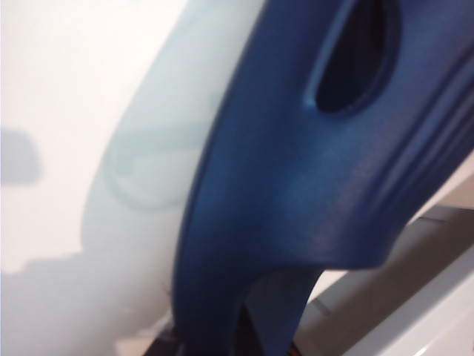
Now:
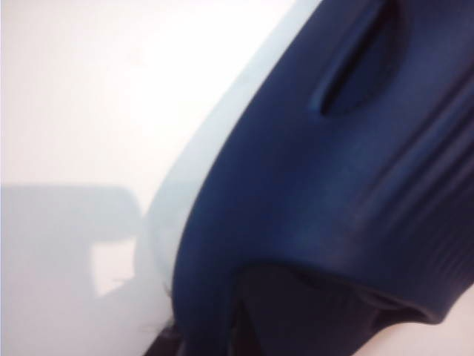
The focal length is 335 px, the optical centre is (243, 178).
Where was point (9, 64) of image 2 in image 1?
out of view
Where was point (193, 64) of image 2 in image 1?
out of view
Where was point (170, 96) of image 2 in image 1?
out of view
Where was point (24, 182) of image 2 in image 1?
out of view
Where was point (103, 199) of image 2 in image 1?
out of view
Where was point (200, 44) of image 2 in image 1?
out of view
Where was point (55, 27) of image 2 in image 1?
out of view
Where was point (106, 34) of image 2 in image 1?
out of view
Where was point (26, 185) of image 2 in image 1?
out of view
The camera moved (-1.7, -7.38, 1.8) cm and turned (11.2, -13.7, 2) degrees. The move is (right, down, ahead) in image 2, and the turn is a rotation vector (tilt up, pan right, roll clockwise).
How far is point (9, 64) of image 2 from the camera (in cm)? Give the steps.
Same point in image 1: out of view, so can't triangulate
Estimated depth ≈ 16.4 cm
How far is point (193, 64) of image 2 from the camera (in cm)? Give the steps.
Same point in image 1: out of view, so can't triangulate
Estimated depth ≈ 17.0 cm
